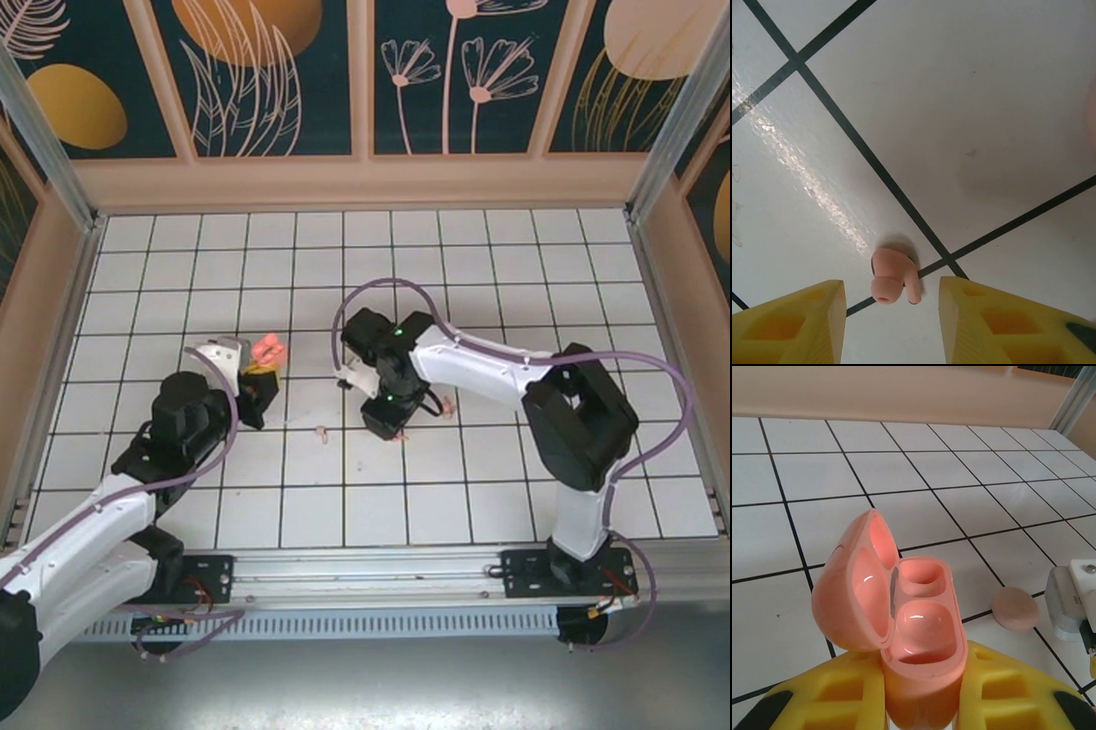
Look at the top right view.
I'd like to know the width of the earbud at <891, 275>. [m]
Something like 0.020 metres.
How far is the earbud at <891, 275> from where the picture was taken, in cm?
The earbud at <891, 275> sits about 12.5 centimetres away.
